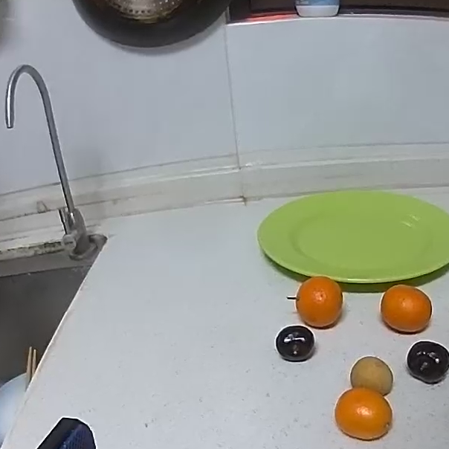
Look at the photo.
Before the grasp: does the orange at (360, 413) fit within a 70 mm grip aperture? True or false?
true
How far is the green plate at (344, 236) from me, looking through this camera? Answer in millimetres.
roughly 500 mm
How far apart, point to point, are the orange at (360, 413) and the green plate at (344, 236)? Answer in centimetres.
roughly 27.6 cm
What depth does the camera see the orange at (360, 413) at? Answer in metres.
roughly 0.259 m
